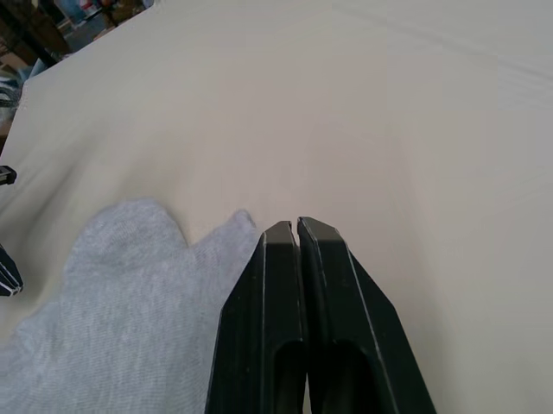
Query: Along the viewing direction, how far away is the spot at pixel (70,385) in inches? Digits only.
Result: 5.7
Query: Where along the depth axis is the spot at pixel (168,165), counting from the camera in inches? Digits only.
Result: 9.3
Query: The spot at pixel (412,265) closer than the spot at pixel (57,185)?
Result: yep
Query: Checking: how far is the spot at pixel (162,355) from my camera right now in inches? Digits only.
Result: 5.4
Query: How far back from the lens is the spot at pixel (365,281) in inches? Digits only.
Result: 2.7
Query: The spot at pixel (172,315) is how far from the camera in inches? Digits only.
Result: 5.8
